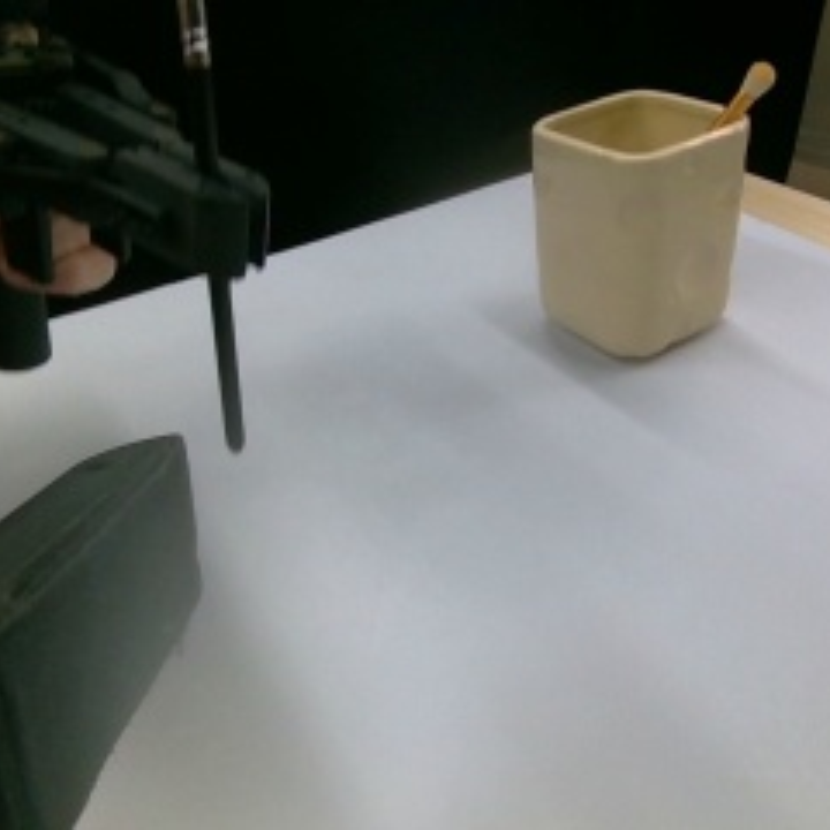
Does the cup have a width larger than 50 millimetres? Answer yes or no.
yes

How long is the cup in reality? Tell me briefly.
Approximately 139 millimetres.

